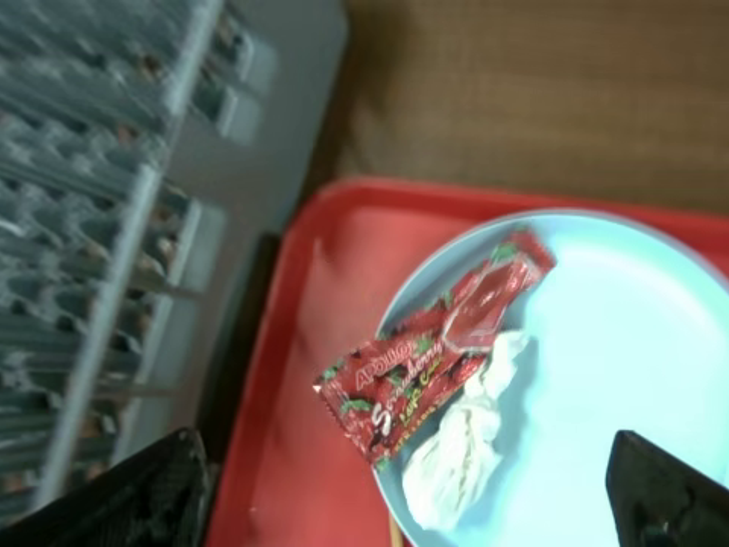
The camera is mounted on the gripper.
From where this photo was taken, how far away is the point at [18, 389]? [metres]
I'd say 0.367m.
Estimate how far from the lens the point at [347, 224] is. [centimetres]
Close to 30.2cm.
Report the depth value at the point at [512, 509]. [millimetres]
Approximately 232mm.
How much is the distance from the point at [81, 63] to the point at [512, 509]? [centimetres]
41.7cm
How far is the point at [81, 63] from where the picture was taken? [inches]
The point at [81, 63] sits about 15.0in away.
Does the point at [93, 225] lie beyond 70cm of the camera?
No.
